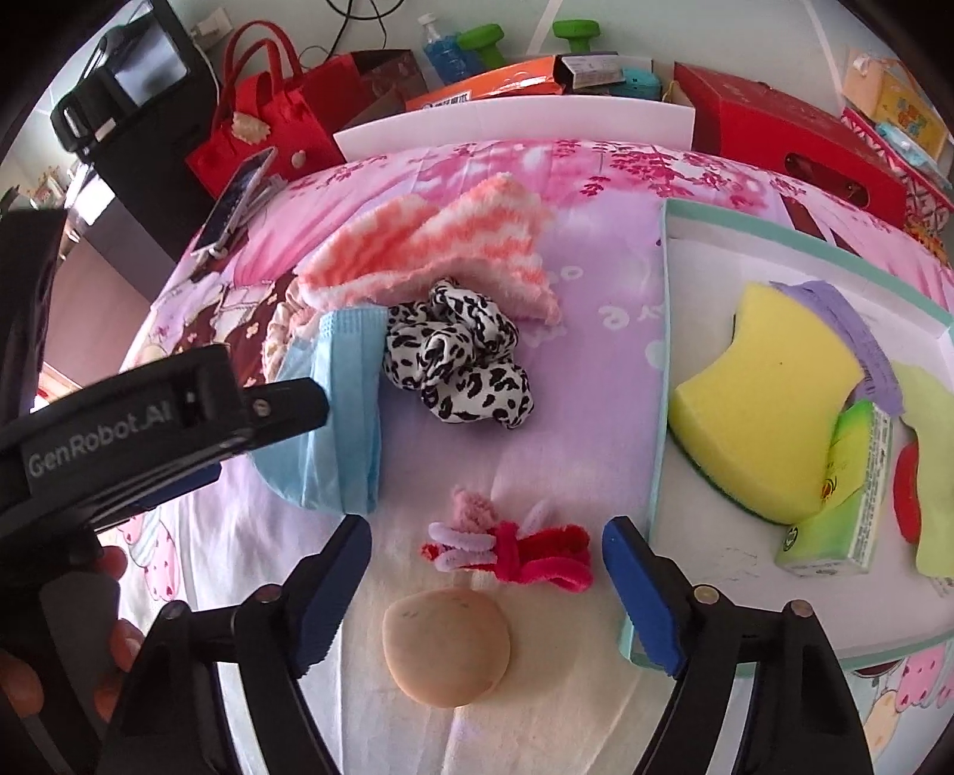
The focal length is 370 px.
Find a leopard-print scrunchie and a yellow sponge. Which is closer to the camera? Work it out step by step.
Leopard-print scrunchie: at (459, 364), depth ~ 13.5 cm
Yellow sponge: at (762, 405), depth ~ 10.9 cm
Compare the depths: 10.9 < 13.5
Answer: yellow sponge
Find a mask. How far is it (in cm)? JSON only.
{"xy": [345, 418], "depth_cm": 14.3}
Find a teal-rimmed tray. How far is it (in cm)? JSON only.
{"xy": [708, 300], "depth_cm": 16.6}
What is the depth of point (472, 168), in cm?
25.8
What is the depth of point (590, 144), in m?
0.255
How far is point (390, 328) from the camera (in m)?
0.154
